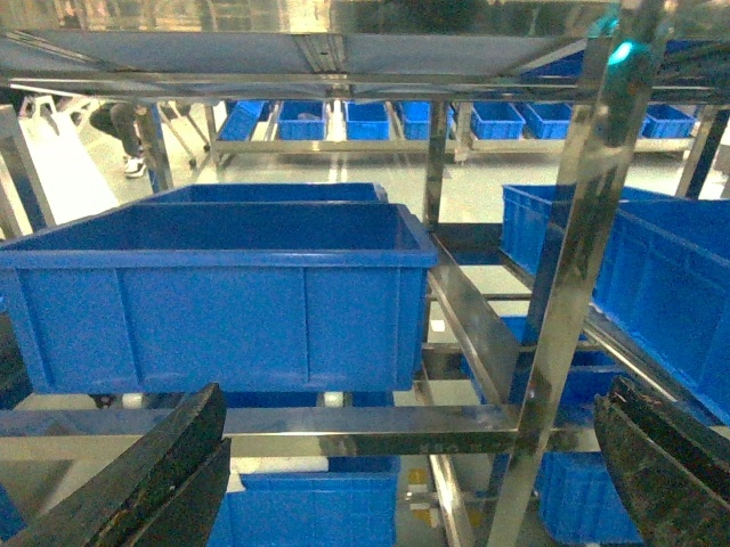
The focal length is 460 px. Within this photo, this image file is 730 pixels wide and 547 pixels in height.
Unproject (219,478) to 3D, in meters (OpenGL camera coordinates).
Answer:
(-0.032, -0.039, -0.094)

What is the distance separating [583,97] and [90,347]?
0.527m

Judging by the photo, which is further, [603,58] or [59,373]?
[59,373]

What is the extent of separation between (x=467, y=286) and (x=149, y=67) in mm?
544

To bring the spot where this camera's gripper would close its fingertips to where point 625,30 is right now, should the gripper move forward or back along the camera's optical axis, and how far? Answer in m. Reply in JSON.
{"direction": "forward", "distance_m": 0.202}

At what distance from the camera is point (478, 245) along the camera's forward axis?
1159mm

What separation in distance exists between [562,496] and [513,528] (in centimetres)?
24.8

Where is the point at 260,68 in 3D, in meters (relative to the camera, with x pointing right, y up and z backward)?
(-0.131, 0.245, -0.519)

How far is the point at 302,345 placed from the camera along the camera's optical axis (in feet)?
1.630

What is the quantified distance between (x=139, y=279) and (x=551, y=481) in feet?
2.367

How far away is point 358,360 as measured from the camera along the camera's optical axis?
0.506m

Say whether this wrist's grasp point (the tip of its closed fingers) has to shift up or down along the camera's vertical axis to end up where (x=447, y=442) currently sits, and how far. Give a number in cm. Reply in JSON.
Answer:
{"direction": "down", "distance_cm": 14.4}

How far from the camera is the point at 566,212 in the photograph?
36.2 centimetres

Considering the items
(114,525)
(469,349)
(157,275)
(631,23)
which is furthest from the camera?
(469,349)

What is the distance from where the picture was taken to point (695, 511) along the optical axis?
0.071 m

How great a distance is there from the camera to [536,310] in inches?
16.69

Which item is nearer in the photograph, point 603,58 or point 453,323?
point 603,58

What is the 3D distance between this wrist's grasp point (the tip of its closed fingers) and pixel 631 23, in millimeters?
321

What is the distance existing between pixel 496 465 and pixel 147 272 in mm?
446

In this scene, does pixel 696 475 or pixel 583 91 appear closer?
pixel 696 475

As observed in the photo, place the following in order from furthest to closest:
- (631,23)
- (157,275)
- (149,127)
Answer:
(149,127) → (157,275) → (631,23)

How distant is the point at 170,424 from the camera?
8.2 cm

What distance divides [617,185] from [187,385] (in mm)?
469

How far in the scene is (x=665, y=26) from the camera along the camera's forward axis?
0.303 meters

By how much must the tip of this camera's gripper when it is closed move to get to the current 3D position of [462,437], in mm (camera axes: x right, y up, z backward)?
(82, -137, -383)

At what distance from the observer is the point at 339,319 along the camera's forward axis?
0.487 m

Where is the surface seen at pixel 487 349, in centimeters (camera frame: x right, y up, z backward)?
(15.6, -9.0, -64.6)
